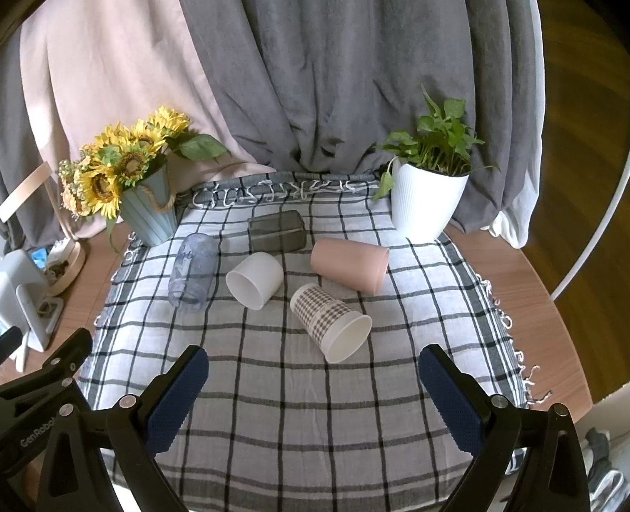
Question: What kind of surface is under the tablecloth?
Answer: The cloth is spread over a wooden table.

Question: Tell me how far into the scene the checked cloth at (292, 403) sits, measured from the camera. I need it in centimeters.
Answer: 26.7 centimeters.

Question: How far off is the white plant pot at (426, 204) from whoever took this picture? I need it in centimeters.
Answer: 39.6 centimeters.

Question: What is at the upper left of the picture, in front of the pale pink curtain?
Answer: A vase of sunflowers

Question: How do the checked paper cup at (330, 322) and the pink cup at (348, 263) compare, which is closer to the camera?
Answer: The checked paper cup.

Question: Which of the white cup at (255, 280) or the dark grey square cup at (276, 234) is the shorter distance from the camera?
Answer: The white cup.

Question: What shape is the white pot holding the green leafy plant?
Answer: It is round and narrows towards the bottom.

